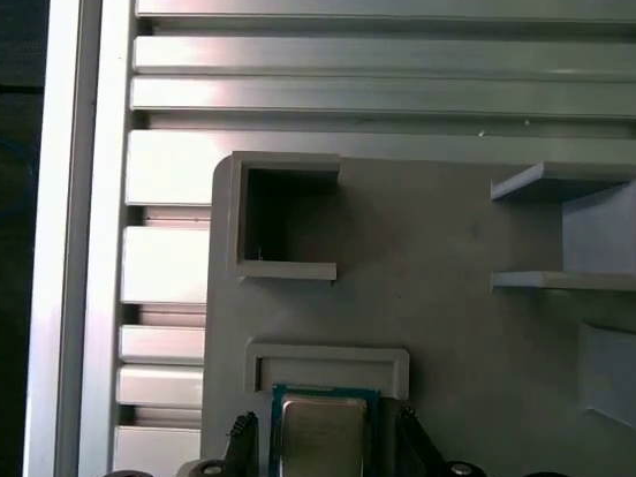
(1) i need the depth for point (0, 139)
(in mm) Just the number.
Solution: 1064
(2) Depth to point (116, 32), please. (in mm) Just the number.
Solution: 189
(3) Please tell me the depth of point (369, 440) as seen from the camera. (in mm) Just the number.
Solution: 158
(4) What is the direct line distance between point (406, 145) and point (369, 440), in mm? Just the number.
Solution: 113
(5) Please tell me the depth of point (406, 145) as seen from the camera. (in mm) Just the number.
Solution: 186
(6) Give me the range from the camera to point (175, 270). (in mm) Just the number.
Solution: 181
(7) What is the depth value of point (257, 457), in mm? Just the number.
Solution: 131
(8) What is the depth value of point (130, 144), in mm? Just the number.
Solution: 185
